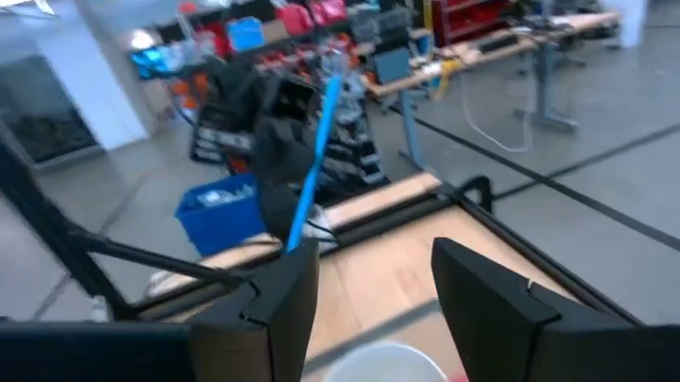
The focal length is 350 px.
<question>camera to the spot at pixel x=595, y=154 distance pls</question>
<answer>228.3 cm</answer>
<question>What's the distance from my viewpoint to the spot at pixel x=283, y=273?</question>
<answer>7.9 cm</answer>
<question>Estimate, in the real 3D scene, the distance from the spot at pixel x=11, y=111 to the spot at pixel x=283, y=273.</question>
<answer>614.4 cm</answer>
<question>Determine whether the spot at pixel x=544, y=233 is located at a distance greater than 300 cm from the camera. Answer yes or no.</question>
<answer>No</answer>
